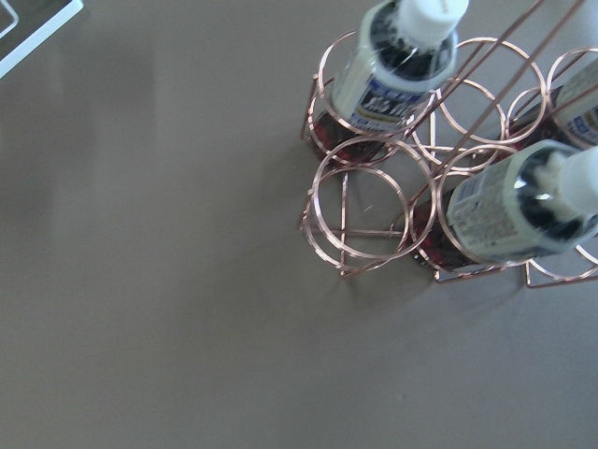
Am I right that the spot at pixel (526,250) is closer to the camera than the spot at pixel (30,192), or not? Reply YES or NO.
Answer: YES
If you stretched a string from the spot at pixel (203,398) straight to the spot at pixel (400,265), how long would it be (inches)?
Answer: Around 8 in, point to point.
For this image, determine the depth of the spot at pixel (463,258). (in inches)
Answer: I'd estimate 13 in.
Could you estimate how far the spot at pixel (205,182) is from the camera (inches)?
Answer: Depth: 16 in.
Could you estimate how far the spot at pixel (400,265) is from the camera (inches)?
Answer: 16 in.
Give me the depth of the spot at pixel (203,398). (in inches)
Answer: 14 in or so.
